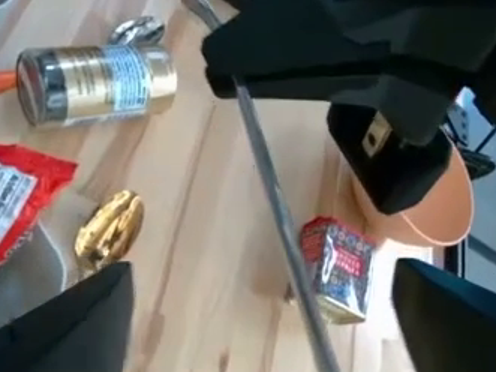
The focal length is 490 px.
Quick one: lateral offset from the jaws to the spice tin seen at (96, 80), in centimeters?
10.7 cm left.
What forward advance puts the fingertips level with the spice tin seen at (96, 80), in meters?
0.268 m.
